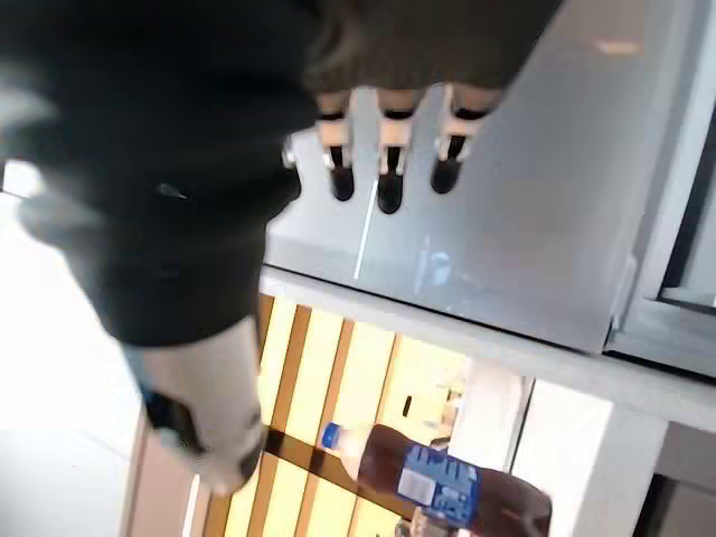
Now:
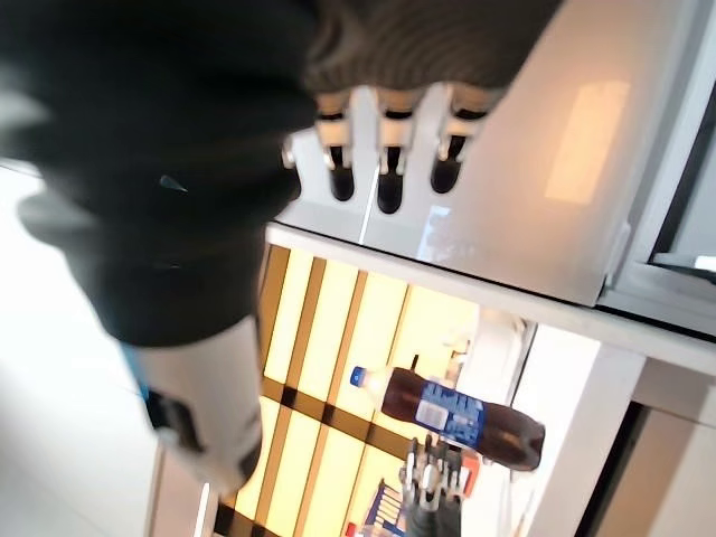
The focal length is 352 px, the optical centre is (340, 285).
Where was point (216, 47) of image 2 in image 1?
on the gripper
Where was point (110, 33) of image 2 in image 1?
on the gripper
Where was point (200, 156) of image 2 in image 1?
on the gripper
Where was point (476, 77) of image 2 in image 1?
on the gripper
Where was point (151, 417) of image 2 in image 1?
on the gripper
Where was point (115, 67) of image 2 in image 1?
on the gripper
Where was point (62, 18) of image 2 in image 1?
on the gripper
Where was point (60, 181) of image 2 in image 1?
on the gripper
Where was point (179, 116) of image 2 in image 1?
on the gripper
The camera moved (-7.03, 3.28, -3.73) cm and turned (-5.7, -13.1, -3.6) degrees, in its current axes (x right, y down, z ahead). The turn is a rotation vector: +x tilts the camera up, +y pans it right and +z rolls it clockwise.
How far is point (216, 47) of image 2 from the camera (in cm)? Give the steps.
In image 1: it moves with the camera, so can't triangulate
Depth: about 4.8 cm
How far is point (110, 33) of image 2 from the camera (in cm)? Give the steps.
In image 1: it moves with the camera, so can't triangulate
Depth: about 4.4 cm
